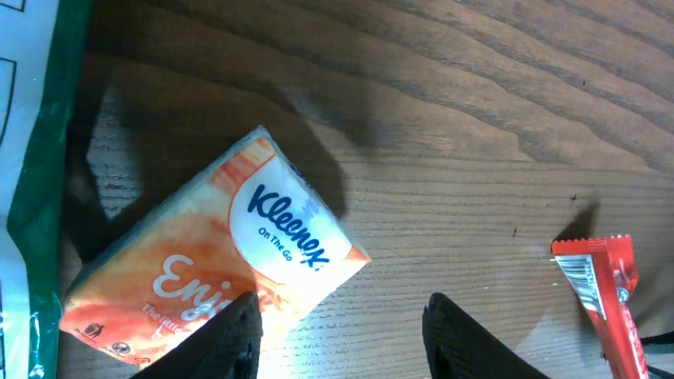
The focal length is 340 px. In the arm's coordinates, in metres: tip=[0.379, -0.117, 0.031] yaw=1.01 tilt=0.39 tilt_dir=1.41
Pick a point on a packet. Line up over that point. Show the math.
Packet: at (244, 235)
Going straight down, the gripper lands at: (326, 293)
Gap right in the picture ~ -0.022 m
Gap up in the picture ~ 0.023 m
Picture right, in the arm's axes = (cos(yaw), sin(yaw)) = (cos(1.01), sin(1.01)) = (0.532, 0.847)
Picture up, in the arm's axes = (-sin(yaw), cos(yaw)) = (-0.847, 0.532)
Move = gap right * picture right + gap up * picture up = -0.022 * (0.532, 0.847) + 0.023 * (-0.847, 0.532) = (-0.031, -0.006) m
Goal = tip + move = (0.379, -0.117) + (-0.031, -0.006) = (0.348, -0.123) m
Length of the move = sqrt((-0.031)**2 + (-0.006)**2) = 0.032 m
Lined up before the move (within 0.02 m)? 0.032 >= 0.02, so no
